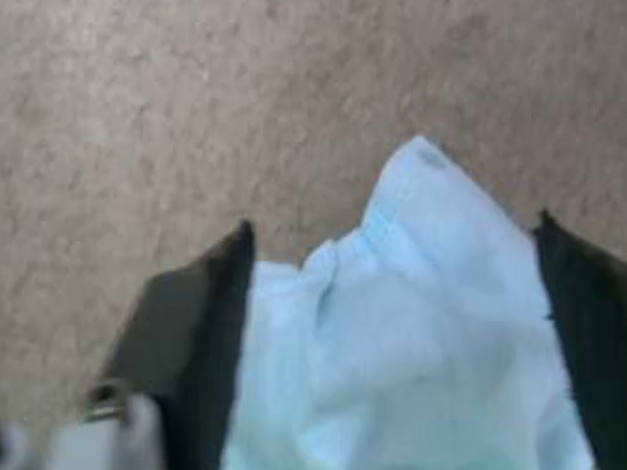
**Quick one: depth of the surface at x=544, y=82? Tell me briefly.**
Somewhere near 191 mm.

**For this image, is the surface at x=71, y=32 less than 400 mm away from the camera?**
Yes

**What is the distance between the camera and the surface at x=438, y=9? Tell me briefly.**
Roughly 209 mm.

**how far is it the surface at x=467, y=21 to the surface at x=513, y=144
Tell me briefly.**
Just about 40 mm.

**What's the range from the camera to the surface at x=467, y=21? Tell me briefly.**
Depth: 205 mm.

